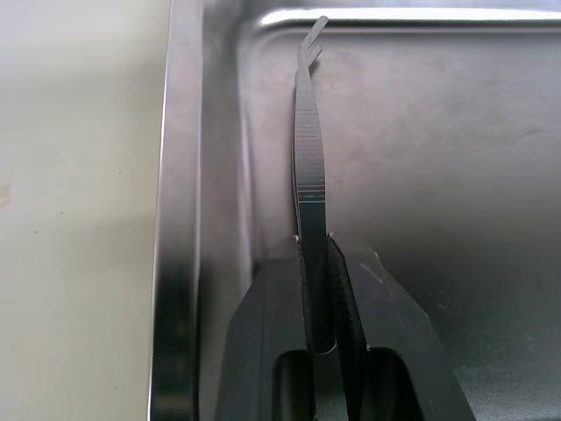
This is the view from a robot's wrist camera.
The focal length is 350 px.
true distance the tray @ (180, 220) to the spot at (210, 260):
13 mm
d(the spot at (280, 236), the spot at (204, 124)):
41 mm
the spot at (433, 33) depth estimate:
152 mm
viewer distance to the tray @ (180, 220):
87 mm
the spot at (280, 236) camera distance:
106 mm
